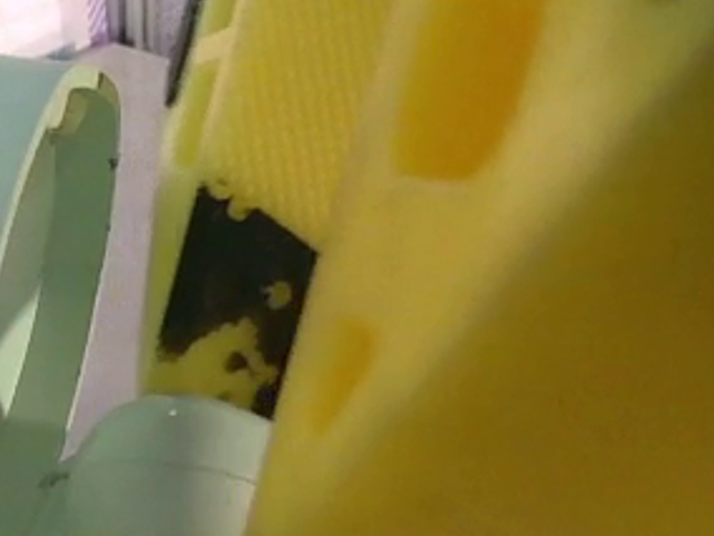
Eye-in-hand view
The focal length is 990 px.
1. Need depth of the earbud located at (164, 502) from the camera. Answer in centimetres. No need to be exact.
6 centimetres
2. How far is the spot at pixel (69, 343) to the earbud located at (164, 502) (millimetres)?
39 millimetres
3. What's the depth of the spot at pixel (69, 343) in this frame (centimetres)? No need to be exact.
10 centimetres
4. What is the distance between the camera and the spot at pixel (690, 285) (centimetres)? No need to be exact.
3 centimetres
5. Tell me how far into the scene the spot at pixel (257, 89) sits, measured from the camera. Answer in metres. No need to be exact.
0.08 metres
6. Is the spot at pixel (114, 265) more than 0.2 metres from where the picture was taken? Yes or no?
yes
